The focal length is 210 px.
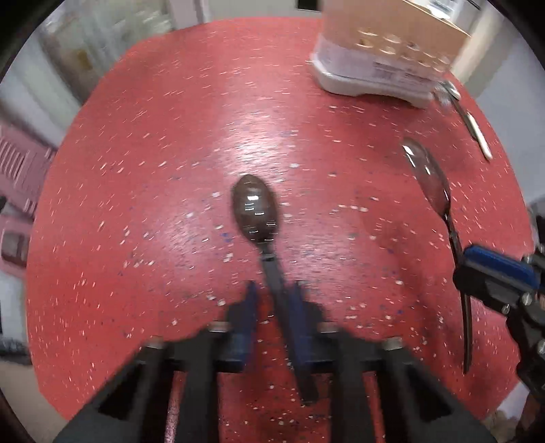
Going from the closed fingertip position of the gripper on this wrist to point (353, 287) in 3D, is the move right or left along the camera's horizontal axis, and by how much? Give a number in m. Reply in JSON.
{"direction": "right", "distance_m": 0.052}

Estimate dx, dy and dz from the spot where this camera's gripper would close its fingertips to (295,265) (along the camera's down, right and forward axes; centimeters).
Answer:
(-1.4, 1.3, 0.3)

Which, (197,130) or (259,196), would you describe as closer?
(259,196)

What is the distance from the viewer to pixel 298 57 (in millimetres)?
202

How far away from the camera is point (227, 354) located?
6.7 centimetres

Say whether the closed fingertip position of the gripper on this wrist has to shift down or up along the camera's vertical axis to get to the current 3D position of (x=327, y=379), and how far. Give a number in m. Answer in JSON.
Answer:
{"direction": "down", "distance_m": 0.062}

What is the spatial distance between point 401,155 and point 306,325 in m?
0.168

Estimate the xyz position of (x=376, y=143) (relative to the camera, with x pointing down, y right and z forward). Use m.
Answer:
(-0.080, 0.091, 0.161)

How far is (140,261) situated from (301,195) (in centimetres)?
12.9

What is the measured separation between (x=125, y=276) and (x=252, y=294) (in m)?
0.106

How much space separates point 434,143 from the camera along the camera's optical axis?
0.541 ft

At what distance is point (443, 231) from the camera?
13.9cm

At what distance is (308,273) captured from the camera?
132 mm

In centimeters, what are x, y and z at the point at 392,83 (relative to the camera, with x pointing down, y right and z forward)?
(-15.1, 11.9, 14.7)

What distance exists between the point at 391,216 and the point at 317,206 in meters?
0.059

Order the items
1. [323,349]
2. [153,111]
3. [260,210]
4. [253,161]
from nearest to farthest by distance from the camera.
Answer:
[323,349]
[260,210]
[253,161]
[153,111]

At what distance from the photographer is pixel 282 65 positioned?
194 millimetres

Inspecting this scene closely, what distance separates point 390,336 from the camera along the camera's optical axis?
119 mm

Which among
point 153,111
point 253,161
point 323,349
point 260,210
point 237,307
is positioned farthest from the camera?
point 153,111

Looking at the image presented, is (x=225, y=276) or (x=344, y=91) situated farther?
(x=344, y=91)

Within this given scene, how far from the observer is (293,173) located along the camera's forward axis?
15.1cm

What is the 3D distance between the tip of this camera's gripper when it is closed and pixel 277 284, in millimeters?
16

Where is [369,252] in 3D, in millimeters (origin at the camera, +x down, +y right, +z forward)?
(14, 65, 135)

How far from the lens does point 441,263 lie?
0.132m

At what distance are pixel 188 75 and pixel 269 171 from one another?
19.0 cm

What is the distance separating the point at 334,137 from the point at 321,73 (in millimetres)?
75
